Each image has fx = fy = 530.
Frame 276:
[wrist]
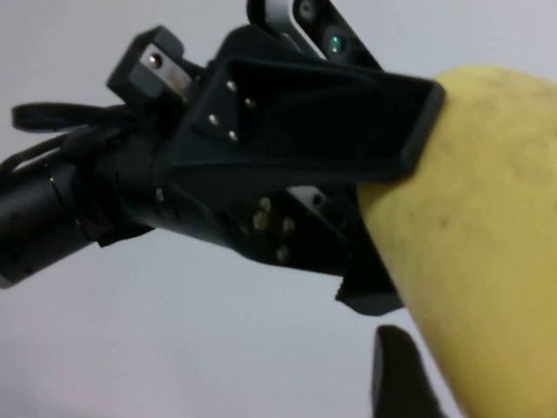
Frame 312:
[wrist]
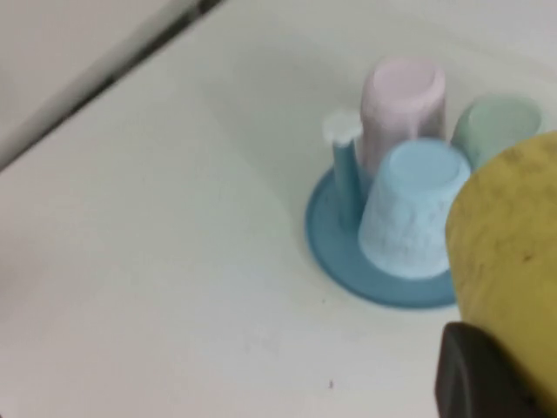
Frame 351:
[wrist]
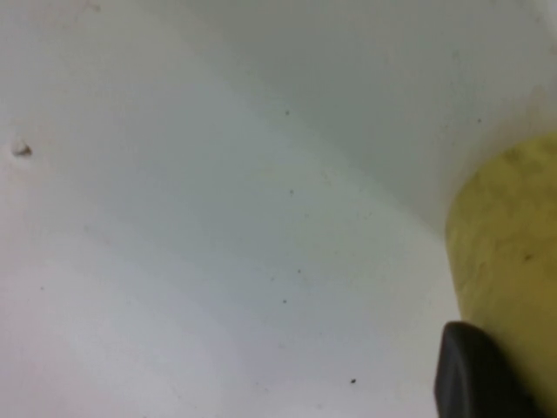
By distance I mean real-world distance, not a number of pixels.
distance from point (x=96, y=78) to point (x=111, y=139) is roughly 2.0 cm
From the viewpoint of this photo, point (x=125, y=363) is 20.6 cm away.
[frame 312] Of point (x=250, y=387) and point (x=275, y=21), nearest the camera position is point (x=250, y=387).
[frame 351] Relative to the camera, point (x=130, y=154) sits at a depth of 18.0 cm.
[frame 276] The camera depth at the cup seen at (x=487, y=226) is 11.2 cm.
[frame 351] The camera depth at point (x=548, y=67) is 16.5 cm.
